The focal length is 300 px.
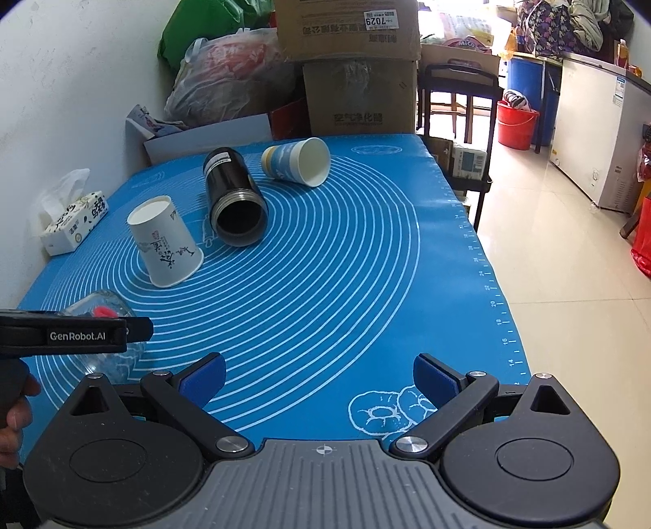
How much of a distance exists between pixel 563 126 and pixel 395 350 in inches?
85.72

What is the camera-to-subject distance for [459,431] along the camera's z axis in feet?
0.213

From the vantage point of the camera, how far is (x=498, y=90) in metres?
0.505

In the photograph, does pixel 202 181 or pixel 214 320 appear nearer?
pixel 214 320

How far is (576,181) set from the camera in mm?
1294

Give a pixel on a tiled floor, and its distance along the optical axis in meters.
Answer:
(570, 285), 0.819 meters

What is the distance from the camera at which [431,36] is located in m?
0.514

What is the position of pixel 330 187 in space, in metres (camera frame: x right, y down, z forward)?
(0.008, -0.136, 0.404)

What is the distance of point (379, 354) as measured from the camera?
21.2cm

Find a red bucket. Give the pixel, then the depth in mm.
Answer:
[514, 123], 1576 mm

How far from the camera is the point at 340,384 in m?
0.198

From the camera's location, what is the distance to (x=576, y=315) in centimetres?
72.8

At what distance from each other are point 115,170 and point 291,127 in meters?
0.443

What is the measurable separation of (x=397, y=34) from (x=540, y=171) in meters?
1.650

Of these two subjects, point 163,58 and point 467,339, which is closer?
point 467,339

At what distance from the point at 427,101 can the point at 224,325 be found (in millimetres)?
643

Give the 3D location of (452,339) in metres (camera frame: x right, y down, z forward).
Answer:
(0.095, 0.041, 0.213)

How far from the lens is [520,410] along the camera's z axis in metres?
0.064

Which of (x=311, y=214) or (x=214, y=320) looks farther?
(x=311, y=214)
